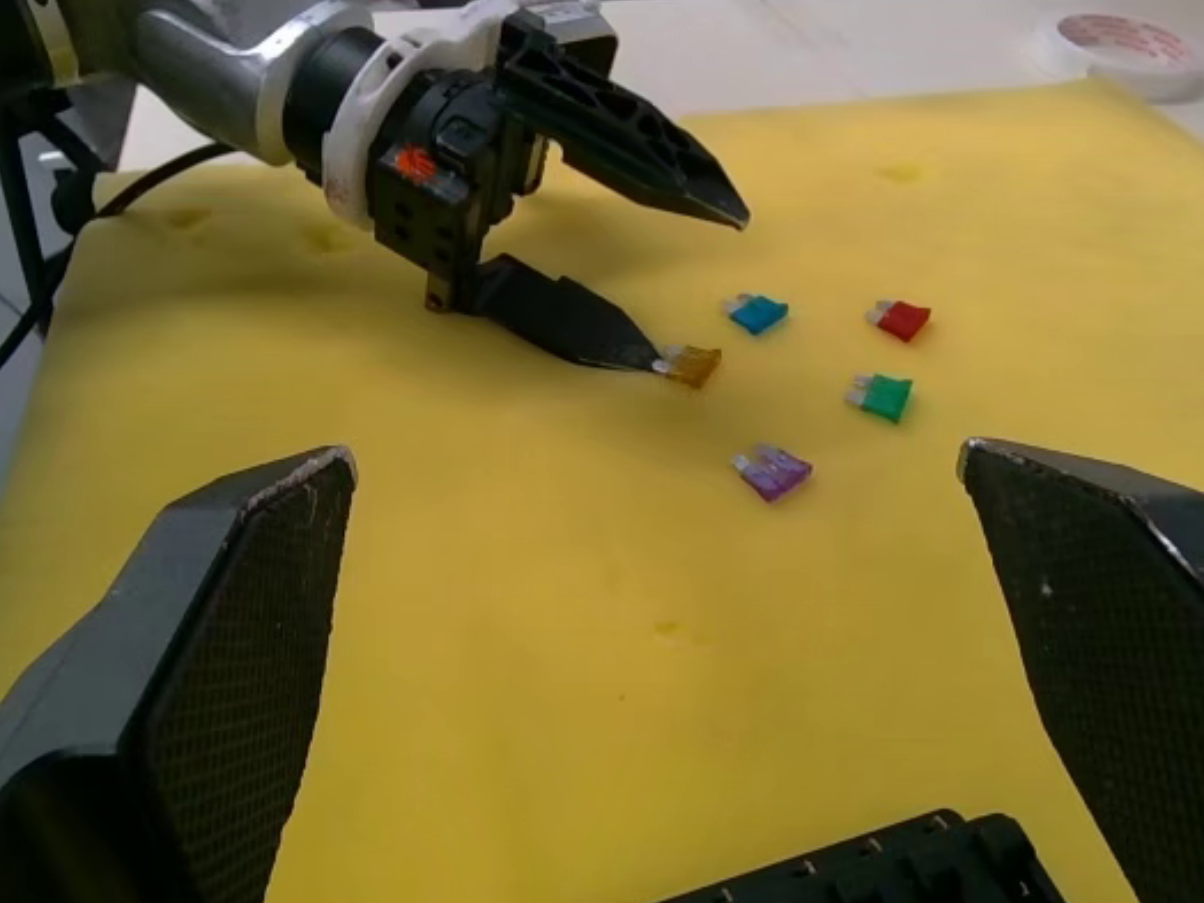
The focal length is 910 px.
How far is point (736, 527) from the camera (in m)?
0.255
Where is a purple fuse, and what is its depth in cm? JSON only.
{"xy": [770, 469], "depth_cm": 27.1}
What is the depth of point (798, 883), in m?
0.166
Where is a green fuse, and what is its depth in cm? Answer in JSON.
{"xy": [878, 394], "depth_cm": 29.8}
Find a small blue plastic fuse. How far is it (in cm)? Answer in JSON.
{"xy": [754, 313], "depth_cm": 32.8}
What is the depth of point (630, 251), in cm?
35.7
